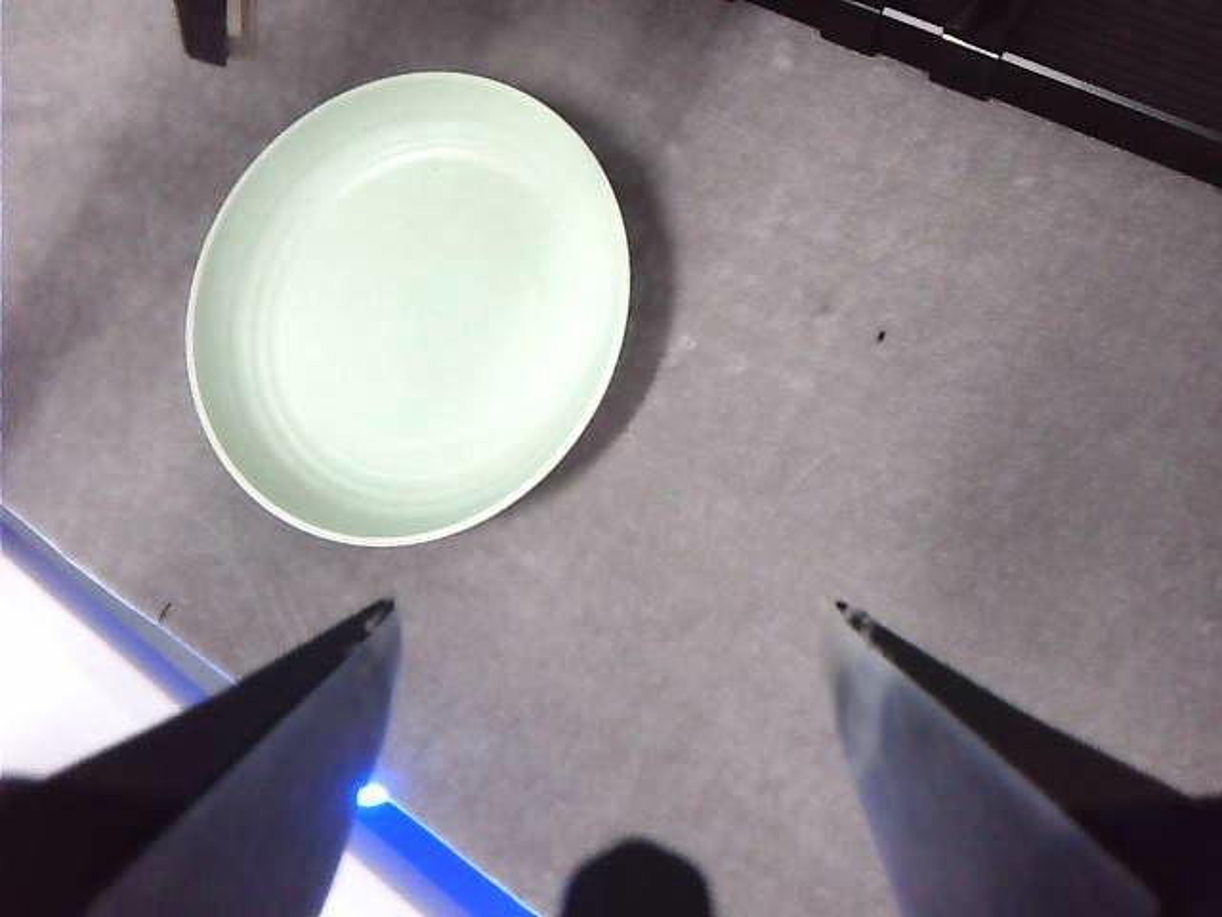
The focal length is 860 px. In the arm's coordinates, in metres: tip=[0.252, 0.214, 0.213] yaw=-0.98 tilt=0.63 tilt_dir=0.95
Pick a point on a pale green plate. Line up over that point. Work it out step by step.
Pale green plate: at (409, 310)
Spot straight below the gripper: (753, 637)
Error right in the image: about -0.147 m
Error up in the image: about 0.138 m
Image right, in the arm's axes = (cos(yaw), sin(yaw)) = (cos(-0.98), sin(-0.98)) = (0.557, -0.830)
Image up, in the arm's axes = (-sin(yaw), cos(yaw)) = (0.830, 0.557)
Move = error right * image right + error up * image up = -0.147 * (0.557, -0.830) + 0.138 * (0.830, 0.557) = (0.033, 0.199) m
Target = tip + move = (0.252, 0.214) + (0.033, 0.199) = (0.285, 0.413) m
Distance to move = sqrt(0.033^2 + 0.199^2) = 0.202 m
Lined up before moving (within 0.02 m)? 0.202 >= 0.02, so no
